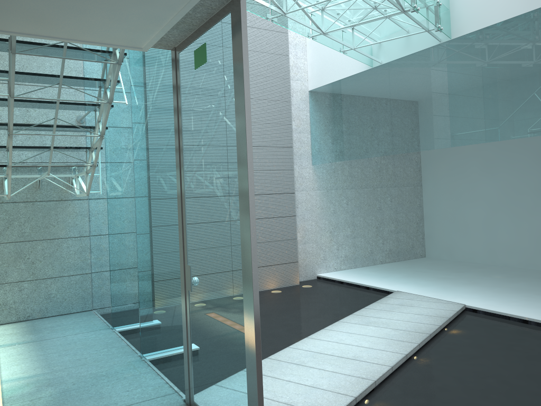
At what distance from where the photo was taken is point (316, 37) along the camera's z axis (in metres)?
4.58

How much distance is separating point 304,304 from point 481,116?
2.67 meters

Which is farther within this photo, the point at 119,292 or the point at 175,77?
the point at 119,292

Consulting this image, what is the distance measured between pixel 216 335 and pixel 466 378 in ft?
5.75

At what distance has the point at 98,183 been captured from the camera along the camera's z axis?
15.2ft

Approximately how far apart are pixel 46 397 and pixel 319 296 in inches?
132

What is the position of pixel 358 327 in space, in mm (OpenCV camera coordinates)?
(761, 1210, 4027)

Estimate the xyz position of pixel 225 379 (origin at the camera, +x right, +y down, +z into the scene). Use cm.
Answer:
(-22, 93, 225)

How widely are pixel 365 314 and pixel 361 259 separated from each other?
9.09ft

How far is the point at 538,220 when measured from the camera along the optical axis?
6.29 meters

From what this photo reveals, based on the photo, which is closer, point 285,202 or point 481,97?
point 481,97

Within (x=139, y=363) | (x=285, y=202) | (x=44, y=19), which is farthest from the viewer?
(x=285, y=202)

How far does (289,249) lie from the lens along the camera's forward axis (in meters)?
6.27

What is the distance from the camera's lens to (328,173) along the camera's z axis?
22.7ft

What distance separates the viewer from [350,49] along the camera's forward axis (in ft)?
16.3

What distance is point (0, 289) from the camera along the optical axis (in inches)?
184

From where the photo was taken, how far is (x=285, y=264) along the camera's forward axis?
622cm

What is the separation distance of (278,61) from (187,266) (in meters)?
4.29

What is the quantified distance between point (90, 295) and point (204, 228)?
10.8 ft

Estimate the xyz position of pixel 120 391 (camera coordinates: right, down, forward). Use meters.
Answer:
(-0.93, 1.27, 2.89)

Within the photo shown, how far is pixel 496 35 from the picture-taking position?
4288mm

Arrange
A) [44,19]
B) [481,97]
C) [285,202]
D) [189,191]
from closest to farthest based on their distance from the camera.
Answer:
1. [44,19]
2. [189,191]
3. [481,97]
4. [285,202]
